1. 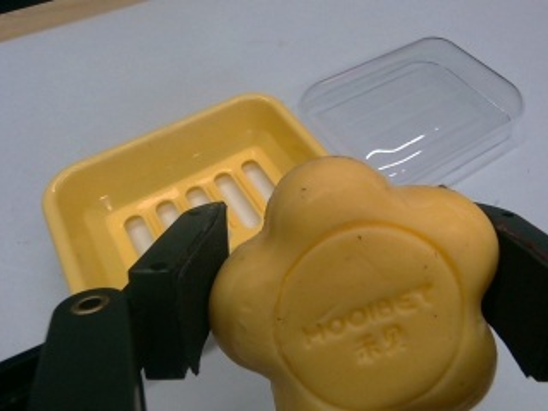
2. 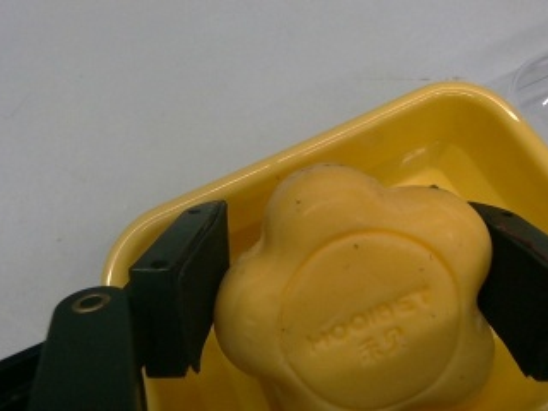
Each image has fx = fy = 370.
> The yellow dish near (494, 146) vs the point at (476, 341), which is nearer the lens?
The point at (476, 341).
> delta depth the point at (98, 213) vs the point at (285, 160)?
~1.7 inches.
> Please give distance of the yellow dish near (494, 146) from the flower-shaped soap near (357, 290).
~3.0 inches.
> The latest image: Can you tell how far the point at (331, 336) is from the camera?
~2.7 inches.
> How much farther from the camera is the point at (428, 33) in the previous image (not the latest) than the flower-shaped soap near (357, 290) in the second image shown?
9.1 inches.
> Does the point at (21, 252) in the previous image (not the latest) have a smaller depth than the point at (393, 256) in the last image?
No.
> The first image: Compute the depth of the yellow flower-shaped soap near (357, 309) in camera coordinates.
~2.7 inches.
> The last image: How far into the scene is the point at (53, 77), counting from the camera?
~7.1 inches.
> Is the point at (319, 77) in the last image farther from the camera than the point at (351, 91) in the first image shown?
No.
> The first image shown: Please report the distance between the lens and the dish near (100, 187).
~7.9 inches.
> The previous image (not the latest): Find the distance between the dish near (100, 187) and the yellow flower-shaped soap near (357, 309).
~6.7 inches.
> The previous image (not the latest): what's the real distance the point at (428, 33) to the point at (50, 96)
~11.6 inches.
